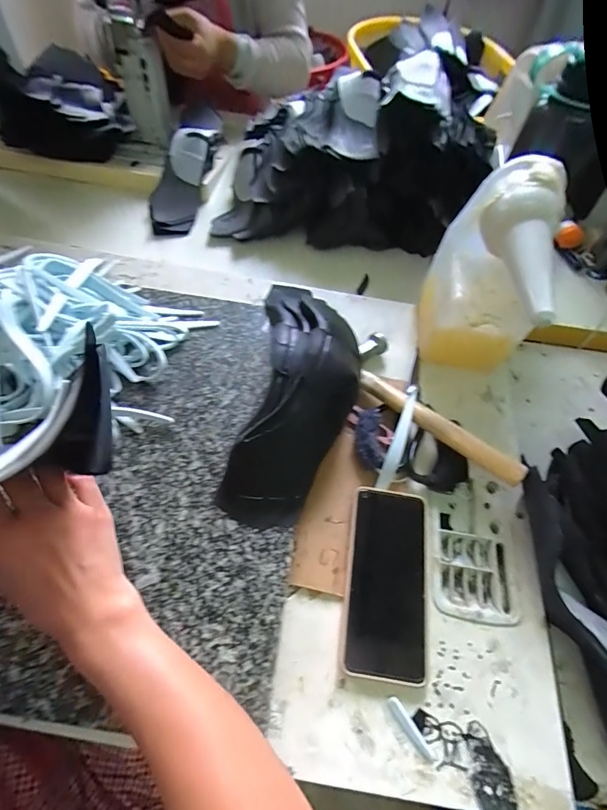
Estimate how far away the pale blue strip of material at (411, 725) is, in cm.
31.1
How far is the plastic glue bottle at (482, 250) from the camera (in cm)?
42.8
